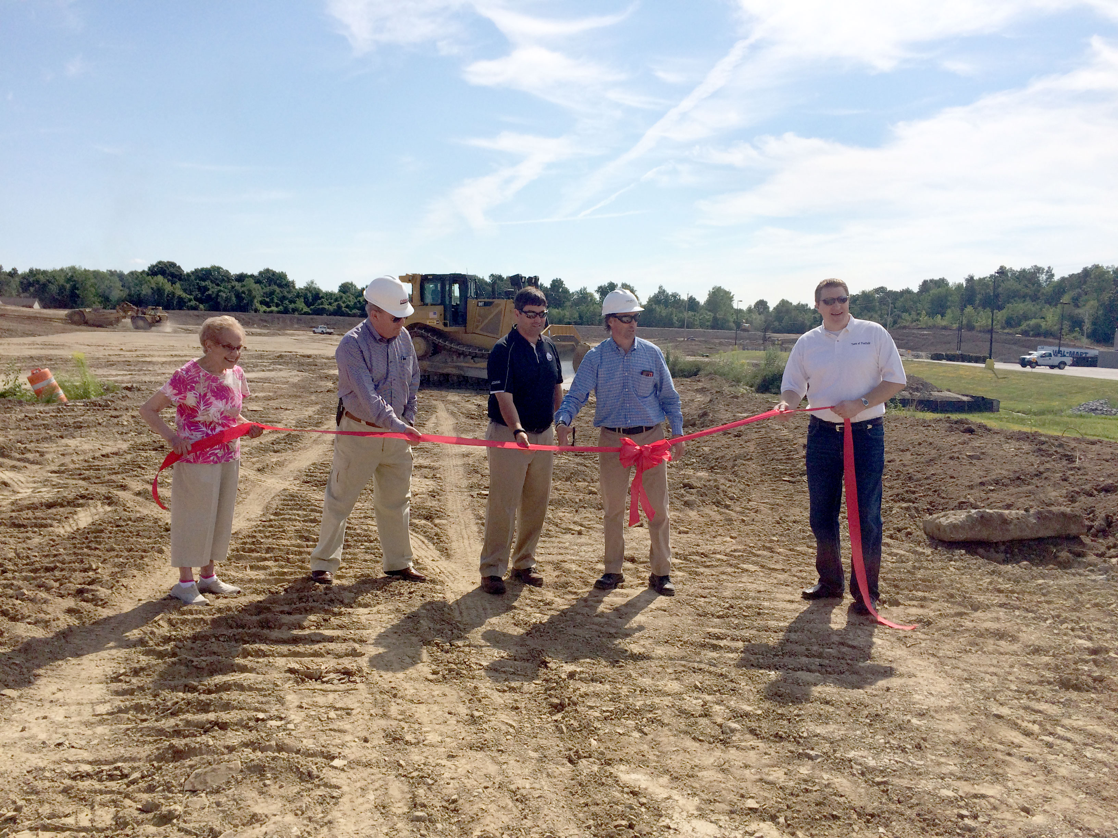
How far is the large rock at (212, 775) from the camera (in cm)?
298.2
